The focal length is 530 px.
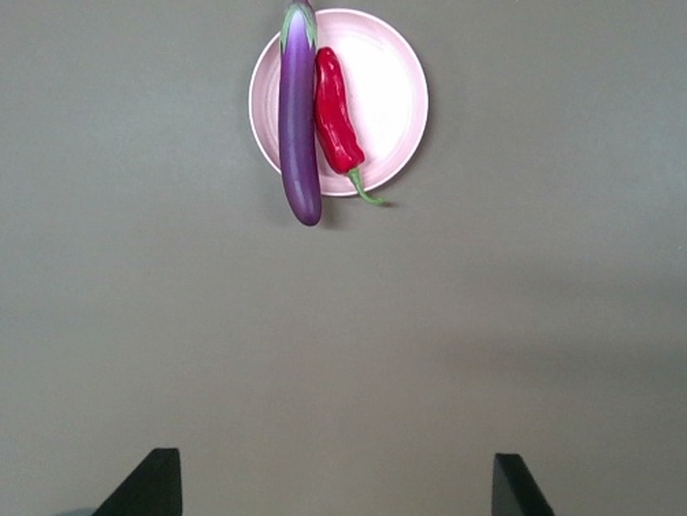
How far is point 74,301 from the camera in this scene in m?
0.682

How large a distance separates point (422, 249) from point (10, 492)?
648mm

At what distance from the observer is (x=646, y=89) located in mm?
577

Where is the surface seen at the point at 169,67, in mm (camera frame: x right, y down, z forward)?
(-201, -219, 633)

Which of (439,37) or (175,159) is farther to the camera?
(175,159)

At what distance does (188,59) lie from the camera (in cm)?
62.9

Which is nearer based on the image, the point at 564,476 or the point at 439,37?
the point at 439,37

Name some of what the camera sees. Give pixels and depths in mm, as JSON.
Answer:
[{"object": "plate", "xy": [393, 80], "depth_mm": 599}]

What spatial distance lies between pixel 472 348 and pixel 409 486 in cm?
20.0

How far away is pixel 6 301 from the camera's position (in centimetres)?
69.2

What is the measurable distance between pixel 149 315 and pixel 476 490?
1.544 ft

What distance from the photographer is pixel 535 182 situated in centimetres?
60.3

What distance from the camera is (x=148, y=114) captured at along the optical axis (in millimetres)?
642

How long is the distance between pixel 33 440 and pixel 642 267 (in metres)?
0.806

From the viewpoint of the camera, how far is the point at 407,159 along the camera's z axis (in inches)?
23.31

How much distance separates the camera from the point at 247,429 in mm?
679

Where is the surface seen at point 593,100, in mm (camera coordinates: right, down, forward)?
(279, -176, 585)
